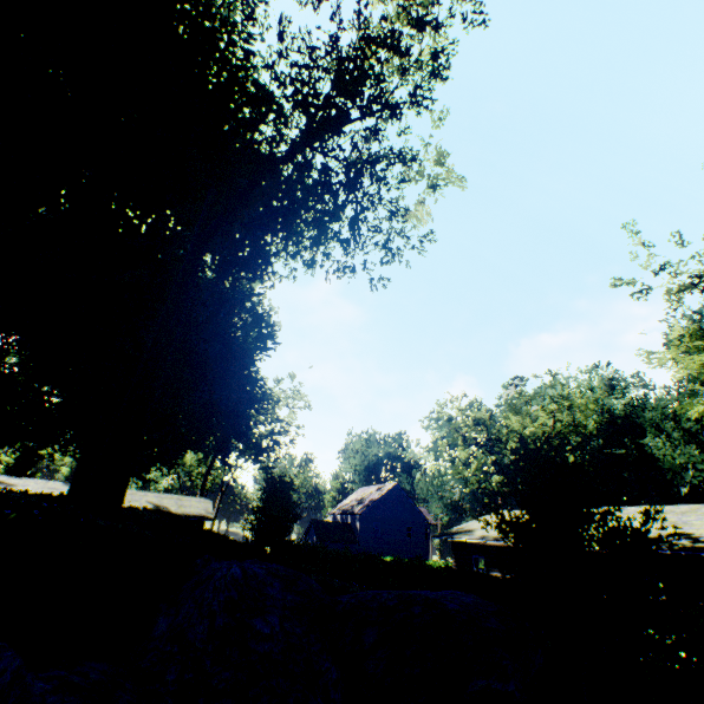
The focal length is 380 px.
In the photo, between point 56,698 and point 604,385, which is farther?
point 604,385

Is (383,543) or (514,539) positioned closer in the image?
(514,539)

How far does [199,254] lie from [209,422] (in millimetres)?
24300

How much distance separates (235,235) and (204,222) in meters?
9.99

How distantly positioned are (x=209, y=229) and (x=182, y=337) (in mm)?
18308

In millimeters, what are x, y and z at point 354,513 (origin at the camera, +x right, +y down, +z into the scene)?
(324, 21192, 49747)

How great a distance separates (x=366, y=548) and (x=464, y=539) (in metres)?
27.8

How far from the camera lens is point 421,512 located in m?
52.2

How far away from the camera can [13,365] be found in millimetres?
28602

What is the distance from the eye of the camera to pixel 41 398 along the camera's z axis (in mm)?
28512

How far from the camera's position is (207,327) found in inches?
1078

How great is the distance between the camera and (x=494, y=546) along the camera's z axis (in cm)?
2306

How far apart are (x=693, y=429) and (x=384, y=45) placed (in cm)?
5428

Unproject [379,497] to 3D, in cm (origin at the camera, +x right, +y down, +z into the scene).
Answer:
(363, 1943, 5038)

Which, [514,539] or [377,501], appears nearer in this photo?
[514,539]

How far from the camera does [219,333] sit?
27651 mm

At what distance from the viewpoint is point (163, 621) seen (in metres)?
5.55

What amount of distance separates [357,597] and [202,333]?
945 inches

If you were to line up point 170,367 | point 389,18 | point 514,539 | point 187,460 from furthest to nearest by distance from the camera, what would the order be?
1. point 187,460
2. point 170,367
3. point 389,18
4. point 514,539

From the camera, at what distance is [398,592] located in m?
6.33

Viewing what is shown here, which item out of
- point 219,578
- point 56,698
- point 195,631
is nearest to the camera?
point 56,698

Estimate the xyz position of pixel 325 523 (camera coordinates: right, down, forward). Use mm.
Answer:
(-3470, 22062, 48614)

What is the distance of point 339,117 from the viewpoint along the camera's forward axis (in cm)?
1037
